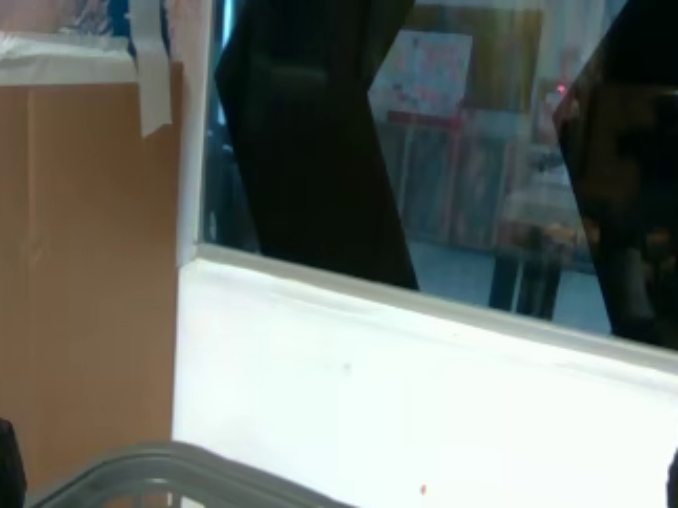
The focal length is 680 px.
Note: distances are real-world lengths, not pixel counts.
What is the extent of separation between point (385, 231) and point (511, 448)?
0.884 feet

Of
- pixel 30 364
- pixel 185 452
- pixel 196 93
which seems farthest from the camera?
pixel 196 93

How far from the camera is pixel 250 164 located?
848 mm

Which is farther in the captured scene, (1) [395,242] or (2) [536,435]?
(1) [395,242]

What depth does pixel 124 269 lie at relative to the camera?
772 millimetres

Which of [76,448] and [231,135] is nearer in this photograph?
[76,448]

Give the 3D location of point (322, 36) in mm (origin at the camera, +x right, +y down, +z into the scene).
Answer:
(-20, -251, 776)

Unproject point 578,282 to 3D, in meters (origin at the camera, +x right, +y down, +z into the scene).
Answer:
(0.245, 0.029, 0.699)

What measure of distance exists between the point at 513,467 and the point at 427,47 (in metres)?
0.46

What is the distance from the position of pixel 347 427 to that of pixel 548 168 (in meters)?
0.37

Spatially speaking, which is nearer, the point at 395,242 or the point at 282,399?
the point at 395,242

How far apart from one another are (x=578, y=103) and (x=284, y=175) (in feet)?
1.14

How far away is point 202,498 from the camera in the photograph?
0.59m

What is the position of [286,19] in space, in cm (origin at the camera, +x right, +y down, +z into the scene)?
(-6.2, -27.6, 79.1)

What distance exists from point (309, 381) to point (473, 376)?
201mm

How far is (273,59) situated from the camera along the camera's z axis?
2.649 feet

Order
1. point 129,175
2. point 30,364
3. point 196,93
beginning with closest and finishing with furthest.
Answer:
point 30,364, point 129,175, point 196,93

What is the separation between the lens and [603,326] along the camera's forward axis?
2.289 feet

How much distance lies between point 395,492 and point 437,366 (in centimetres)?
16.4

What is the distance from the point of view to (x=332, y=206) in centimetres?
80.9

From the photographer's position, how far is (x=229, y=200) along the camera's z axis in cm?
87.0

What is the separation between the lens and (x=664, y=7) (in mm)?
618

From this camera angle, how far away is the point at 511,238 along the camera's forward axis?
0.72 meters
